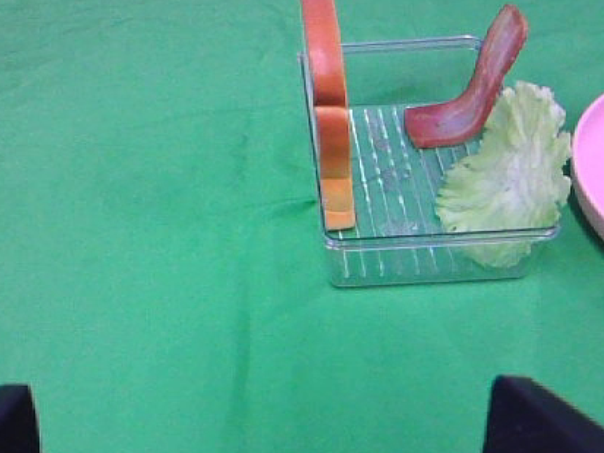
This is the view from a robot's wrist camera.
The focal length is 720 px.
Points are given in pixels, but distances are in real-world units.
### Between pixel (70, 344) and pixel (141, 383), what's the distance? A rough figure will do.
5 centimetres

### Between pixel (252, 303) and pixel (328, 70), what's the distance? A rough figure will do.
14 centimetres

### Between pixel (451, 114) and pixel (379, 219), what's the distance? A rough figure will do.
12 centimetres

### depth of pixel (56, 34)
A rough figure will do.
62 centimetres

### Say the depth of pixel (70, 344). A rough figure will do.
41 centimetres

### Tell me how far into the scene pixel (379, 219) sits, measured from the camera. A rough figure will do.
48 centimetres

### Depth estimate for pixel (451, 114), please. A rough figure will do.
55 centimetres

